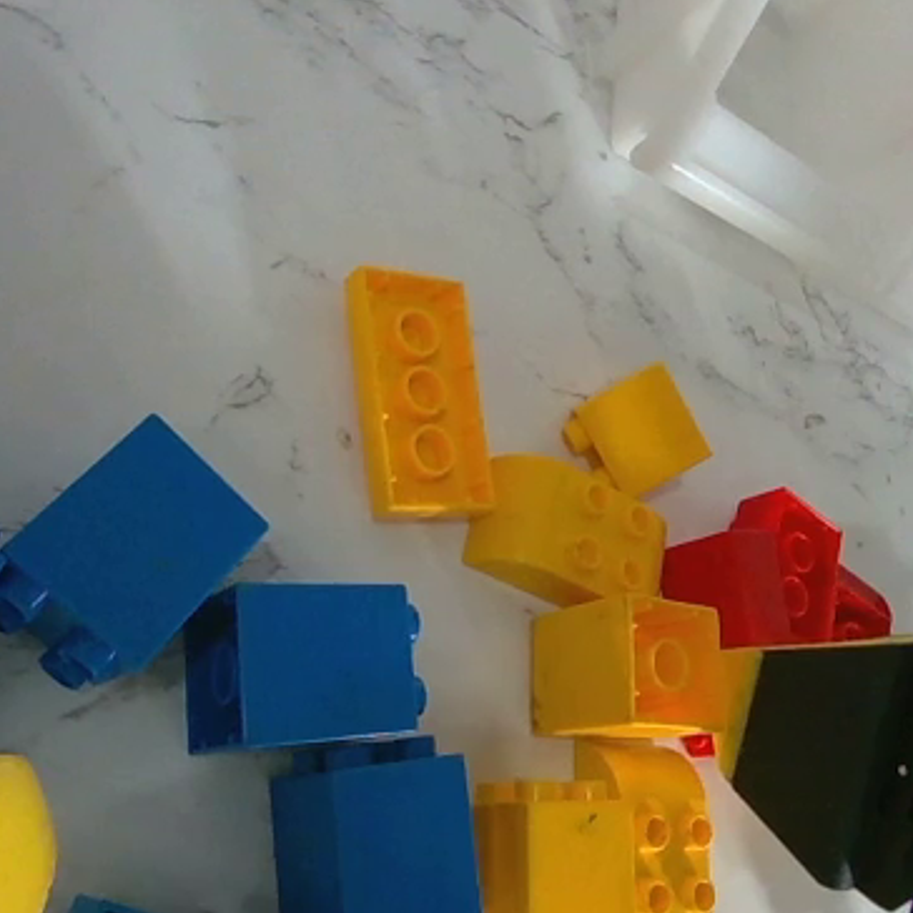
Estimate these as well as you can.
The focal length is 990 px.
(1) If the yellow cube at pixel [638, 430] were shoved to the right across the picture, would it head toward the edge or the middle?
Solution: the edge
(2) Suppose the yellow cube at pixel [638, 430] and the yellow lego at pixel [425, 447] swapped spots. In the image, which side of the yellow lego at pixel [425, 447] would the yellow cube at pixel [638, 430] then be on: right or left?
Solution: left
